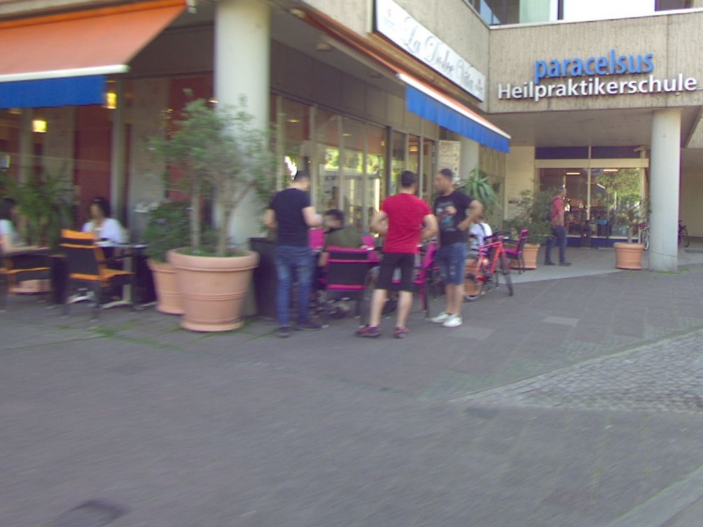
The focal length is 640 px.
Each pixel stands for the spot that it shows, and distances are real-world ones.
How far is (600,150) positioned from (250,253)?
59.0 ft

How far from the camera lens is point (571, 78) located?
45.5 feet

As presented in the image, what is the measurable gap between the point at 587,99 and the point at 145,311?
10.7m

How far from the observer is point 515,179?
22394 mm

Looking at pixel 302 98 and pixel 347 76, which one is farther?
pixel 347 76

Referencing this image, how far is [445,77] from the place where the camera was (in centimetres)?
1177

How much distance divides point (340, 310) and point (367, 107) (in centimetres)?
538

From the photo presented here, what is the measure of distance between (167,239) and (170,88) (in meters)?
4.33

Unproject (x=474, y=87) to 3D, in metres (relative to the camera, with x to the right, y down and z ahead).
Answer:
(2.60, -3.59, 13.13)

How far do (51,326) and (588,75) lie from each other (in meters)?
11.9

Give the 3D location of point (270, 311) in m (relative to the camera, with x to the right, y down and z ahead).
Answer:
(-0.89, 0.51, 7.31)

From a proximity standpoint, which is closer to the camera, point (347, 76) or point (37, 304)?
point (37, 304)

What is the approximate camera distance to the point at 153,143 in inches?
262

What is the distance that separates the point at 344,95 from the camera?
35.7ft

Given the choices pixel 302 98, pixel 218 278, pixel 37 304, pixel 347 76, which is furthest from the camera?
pixel 347 76

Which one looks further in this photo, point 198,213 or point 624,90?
point 624,90

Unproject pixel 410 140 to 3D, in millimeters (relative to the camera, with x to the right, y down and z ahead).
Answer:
(1490, -2972, 15787)

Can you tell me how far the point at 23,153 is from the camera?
9.76 meters

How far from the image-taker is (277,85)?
29.5 ft

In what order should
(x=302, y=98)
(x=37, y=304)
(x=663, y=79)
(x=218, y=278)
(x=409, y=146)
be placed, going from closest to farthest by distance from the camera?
(x=218, y=278), (x=37, y=304), (x=302, y=98), (x=663, y=79), (x=409, y=146)

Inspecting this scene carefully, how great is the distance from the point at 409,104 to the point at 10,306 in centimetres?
510

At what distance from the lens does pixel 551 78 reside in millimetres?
14161

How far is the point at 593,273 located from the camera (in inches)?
497
